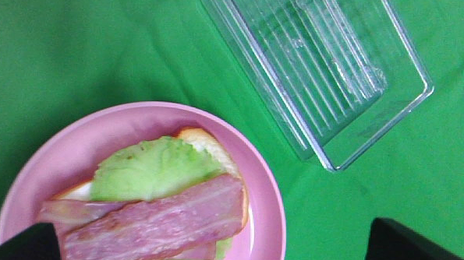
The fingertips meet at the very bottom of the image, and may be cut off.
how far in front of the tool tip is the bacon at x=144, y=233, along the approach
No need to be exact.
5 inches
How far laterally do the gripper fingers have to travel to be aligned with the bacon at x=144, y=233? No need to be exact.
Left by 2 inches
